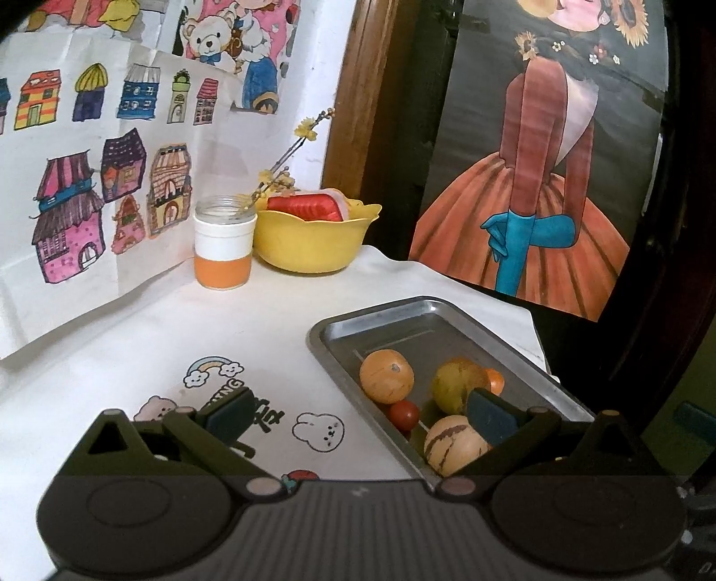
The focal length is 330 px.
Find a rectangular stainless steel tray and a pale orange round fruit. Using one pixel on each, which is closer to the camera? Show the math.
Rectangular stainless steel tray: at (426, 330), depth ≈ 39.9 cm
Pale orange round fruit: at (386, 374), depth ≈ 27.3 cm
Comparison: 27.3 < 39.9
Closer: pale orange round fruit
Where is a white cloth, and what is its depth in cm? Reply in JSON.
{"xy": [133, 350], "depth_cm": 26.8}
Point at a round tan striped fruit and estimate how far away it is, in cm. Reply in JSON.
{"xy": [453, 444], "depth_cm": 20.6}
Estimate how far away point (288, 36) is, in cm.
39.1
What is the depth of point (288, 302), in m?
0.414
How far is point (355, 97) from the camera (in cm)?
50.7
